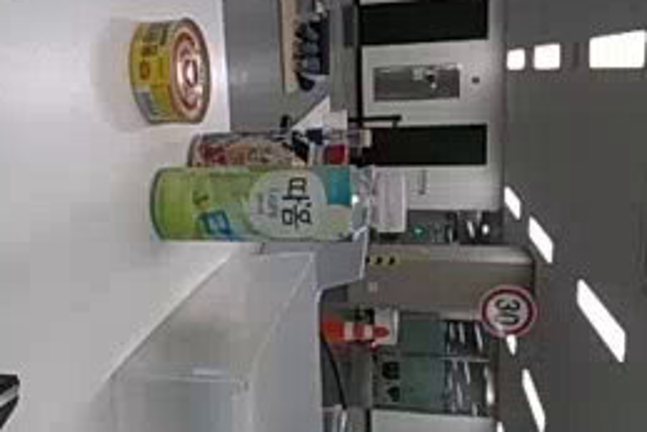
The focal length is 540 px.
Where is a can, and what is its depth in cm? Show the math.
Position in the image: (168, 51)
Endpoints: (171, 21), (171, 121)
Apparent span = 121 - 21 = 100 px
Physical span ≈ 7.1 cm
Depth = focal length × physical span / apparent span = 540 × 7.1 / 100 = 38.3 cm
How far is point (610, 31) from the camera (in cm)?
482.6
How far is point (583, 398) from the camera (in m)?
5.39
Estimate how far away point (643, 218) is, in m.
4.10
